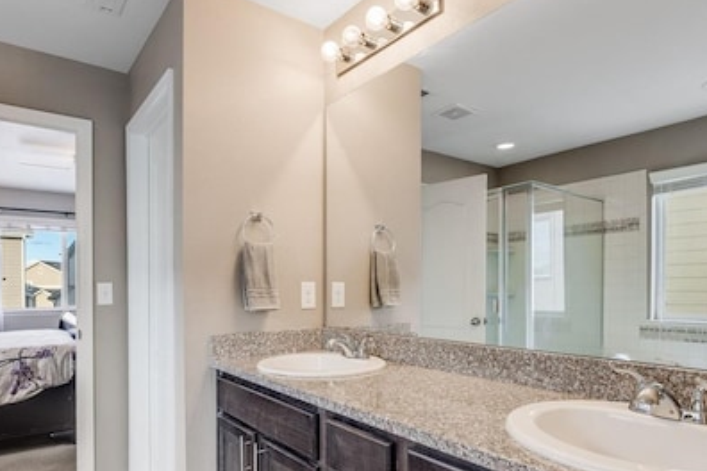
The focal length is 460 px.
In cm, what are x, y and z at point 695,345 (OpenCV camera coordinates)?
(79, 26, 109)

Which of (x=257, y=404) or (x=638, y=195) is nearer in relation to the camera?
(x=638, y=195)

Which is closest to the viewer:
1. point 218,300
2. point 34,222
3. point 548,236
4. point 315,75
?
point 548,236

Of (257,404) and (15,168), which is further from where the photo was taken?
(15,168)

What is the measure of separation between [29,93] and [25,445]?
248 centimetres

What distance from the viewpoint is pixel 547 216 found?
145 centimetres

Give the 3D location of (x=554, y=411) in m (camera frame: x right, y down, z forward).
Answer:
(0.45, 0.40, 1.03)

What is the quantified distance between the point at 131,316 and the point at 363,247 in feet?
4.84

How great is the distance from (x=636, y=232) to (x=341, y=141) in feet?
4.16

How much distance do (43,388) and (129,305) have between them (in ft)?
4.65

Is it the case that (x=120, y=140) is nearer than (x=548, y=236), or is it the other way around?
(x=548, y=236)

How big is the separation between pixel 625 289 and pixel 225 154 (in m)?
1.46

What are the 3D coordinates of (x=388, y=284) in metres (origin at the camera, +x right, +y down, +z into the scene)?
(0.14, 0.22, 1.93)

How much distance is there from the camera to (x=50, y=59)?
2.45 m

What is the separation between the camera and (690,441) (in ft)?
3.03

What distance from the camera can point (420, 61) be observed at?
1.78 meters

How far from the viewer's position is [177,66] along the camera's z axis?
1868 millimetres

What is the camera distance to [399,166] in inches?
75.1

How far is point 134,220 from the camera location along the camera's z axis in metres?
2.51

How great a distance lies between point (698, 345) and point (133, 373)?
251 centimetres

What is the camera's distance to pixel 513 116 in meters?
1.57

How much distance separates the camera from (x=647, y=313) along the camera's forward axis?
117 cm

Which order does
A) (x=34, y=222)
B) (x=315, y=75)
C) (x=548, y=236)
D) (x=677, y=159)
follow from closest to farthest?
(x=677, y=159) → (x=548, y=236) → (x=315, y=75) → (x=34, y=222)
